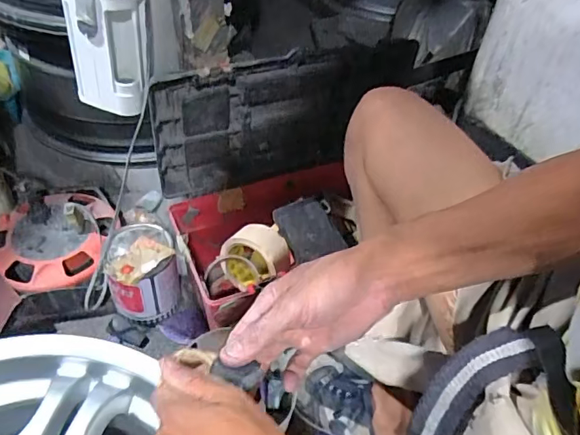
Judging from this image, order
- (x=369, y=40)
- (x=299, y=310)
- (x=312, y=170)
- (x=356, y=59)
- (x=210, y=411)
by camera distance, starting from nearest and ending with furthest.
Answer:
(x=210, y=411)
(x=299, y=310)
(x=356, y=59)
(x=312, y=170)
(x=369, y=40)

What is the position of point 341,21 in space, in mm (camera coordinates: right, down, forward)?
(134, -503, 1250)

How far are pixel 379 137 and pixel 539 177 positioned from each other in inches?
7.11

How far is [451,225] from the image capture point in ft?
1.272

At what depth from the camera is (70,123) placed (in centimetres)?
94.3

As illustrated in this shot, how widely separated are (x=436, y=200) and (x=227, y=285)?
37.9 cm

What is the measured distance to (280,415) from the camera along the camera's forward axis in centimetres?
61.4

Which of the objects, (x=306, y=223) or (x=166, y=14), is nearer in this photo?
(x=166, y=14)

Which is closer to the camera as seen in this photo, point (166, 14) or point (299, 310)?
point (299, 310)

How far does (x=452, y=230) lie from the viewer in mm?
386

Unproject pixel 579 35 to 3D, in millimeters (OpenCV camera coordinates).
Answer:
(309, -194, 520)

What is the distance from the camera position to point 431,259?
14.96 inches

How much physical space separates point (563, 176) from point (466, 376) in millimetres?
173

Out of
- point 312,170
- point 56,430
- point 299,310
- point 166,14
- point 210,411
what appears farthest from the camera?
point 312,170

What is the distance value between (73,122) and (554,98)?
0.822 meters

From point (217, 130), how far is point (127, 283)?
250 mm

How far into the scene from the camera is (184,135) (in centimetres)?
68.1

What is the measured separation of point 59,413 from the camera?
482 mm

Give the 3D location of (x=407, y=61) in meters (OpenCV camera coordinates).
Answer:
(0.182, -0.242, 0.754)

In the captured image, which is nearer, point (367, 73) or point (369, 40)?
point (367, 73)

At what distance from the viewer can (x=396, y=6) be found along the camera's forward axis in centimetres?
120.6

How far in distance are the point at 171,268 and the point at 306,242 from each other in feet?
0.691

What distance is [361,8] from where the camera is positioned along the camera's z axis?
1.210 metres
